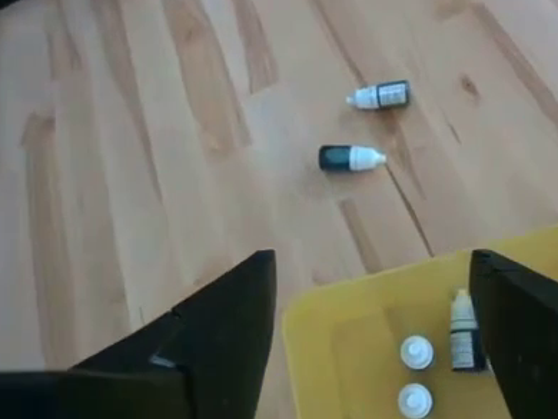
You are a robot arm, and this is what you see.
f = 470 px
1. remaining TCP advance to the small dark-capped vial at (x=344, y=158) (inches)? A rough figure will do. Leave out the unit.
9
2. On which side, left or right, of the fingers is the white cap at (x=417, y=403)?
right
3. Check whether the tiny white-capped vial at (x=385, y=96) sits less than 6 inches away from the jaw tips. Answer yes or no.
No.
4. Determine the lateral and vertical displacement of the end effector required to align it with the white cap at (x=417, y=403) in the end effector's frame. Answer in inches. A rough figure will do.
right 1, then down 5
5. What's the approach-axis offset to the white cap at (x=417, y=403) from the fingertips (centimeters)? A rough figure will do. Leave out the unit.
9
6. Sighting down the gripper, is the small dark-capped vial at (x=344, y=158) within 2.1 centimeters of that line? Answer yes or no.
No.
